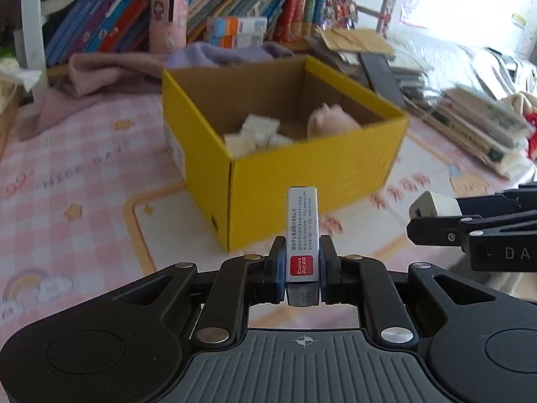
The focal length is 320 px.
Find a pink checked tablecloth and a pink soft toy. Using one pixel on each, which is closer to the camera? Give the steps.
Pink checked tablecloth: at (61, 171), depth ≈ 33.0 cm
Pink soft toy: at (330, 125), depth ≈ 38.1 cm
Comparison: 33.0 < 38.1
Closer: pink checked tablecloth
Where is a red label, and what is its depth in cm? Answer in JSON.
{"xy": [302, 265], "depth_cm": 11.2}
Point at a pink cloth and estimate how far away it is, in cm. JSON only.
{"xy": [108, 70], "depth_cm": 46.6}
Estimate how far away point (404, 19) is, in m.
1.334
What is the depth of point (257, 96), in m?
0.466
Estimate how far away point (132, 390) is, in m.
0.039
